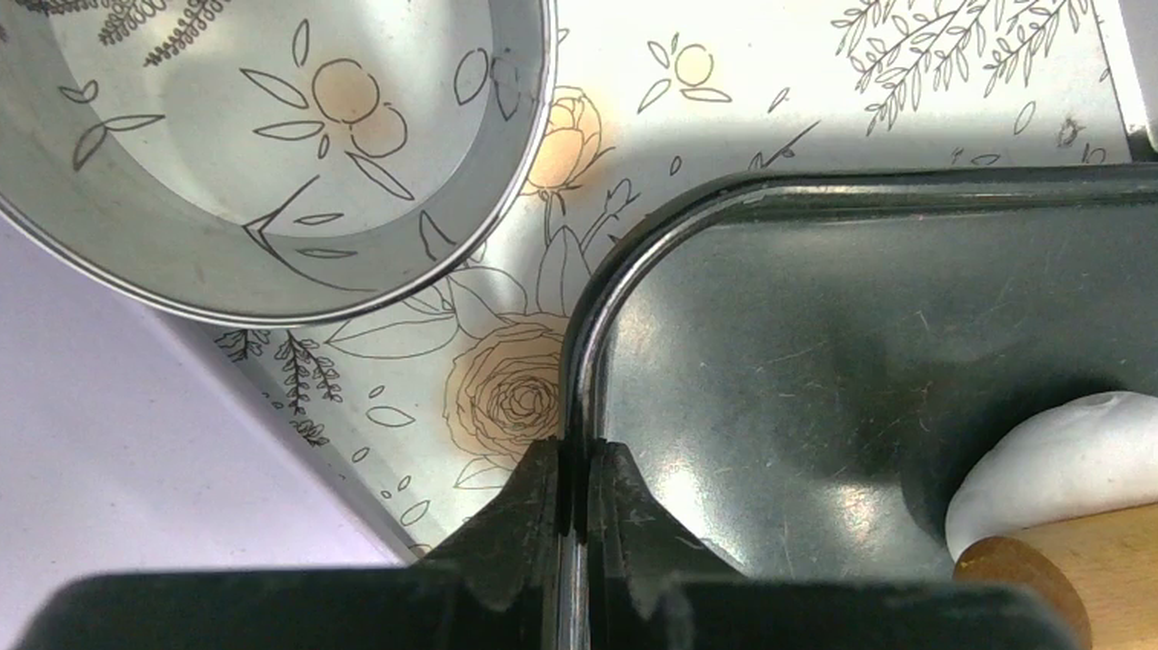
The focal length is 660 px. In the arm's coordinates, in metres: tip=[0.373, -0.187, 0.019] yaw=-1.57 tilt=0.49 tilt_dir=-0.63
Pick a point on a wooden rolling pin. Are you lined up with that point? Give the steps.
Wooden rolling pin: pixel (1131, 569)
Where the gripper would land: (571, 435)
Gap right in the picture ≈ 0.137 m
Gap up in the picture ≈ -0.038 m
Picture right, in the arm's axes = (cos(yaw), sin(yaw)) = (cos(-1.57), sin(-1.57)) = (0.001, -1.000)
Picture up, in the arm's axes = (-sin(yaw), cos(yaw)) = (1.000, 0.001)
Move = gap right * picture right + gap up * picture up = 0.137 * (0.001, -1.000) + (-0.038) * (1.000, 0.001) = (-0.038, -0.137) m
New position = tip + move = (0.373, -0.187) + (-0.038, -0.137) = (0.335, -0.324) m
Length of the move = sqrt((-0.038)^2 + (-0.137)^2) = 0.142 m
Lined up (within 0.02 m)? 0.142 >= 0.02, so no
